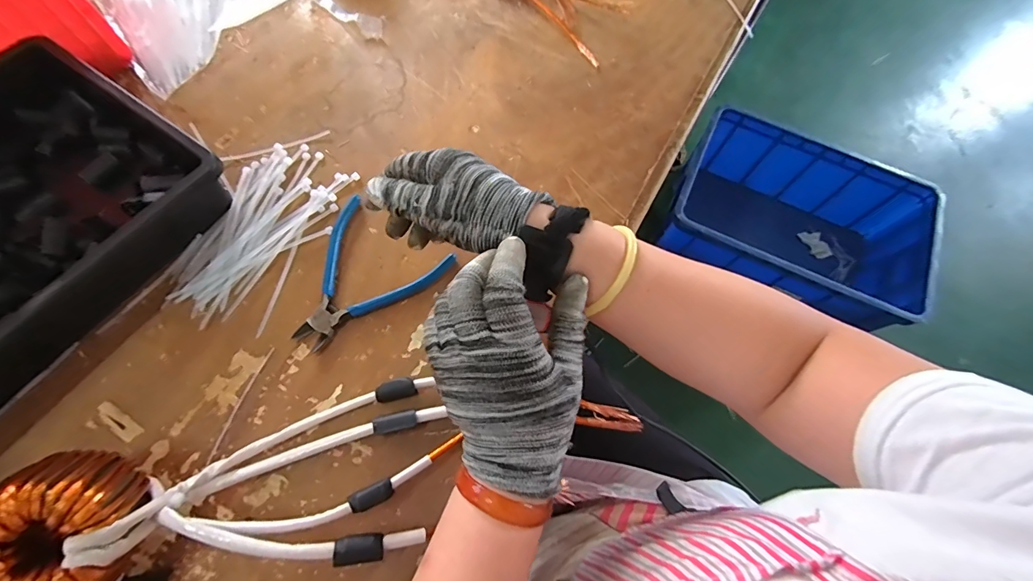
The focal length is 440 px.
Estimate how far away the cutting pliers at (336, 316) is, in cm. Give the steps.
Opposite edges: (292, 337), (456, 256)
True size across the view ≈ 16.6 cm
Size in pixels = √((456 − 292)² + (337 − 256)²) = 183 px
Distance from the camera = focal length × true size ÷ size in pixels = 440 × 16.6 ÷ 183 = 39.9 cm
